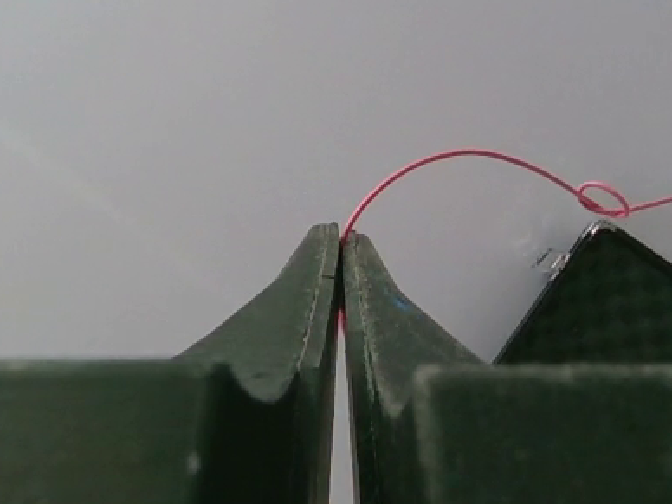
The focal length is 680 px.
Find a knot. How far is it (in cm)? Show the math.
Location: (588, 200)
Edge pixels: (577, 187), (629, 212)
Apparent size = √((629 - 577)² + (212 - 187)²) = 58 px
Actual size ≈ 5.3 cm
Depth = focal length × actual size / apparent size = 680 × 5.3 / 58 = 62.1 cm
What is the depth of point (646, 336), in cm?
58.7
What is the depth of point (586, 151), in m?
0.63
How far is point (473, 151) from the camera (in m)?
0.62
